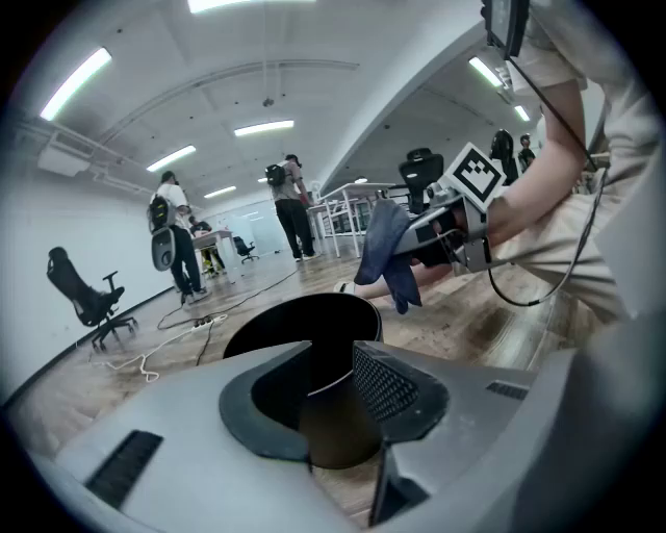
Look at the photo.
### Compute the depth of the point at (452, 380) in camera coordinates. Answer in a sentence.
The distance between the camera and the point at (452, 380) comes out to 0.047 meters.

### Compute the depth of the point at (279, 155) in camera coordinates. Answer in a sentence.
The distance between the camera and the point at (279, 155) comes out to 3.937 meters.

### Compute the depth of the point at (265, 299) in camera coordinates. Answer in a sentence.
The distance between the camera and the point at (265, 299) comes out to 1.092 meters.

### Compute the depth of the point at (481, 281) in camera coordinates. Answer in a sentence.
The distance between the camera and the point at (481, 281) comes out to 0.604 meters.

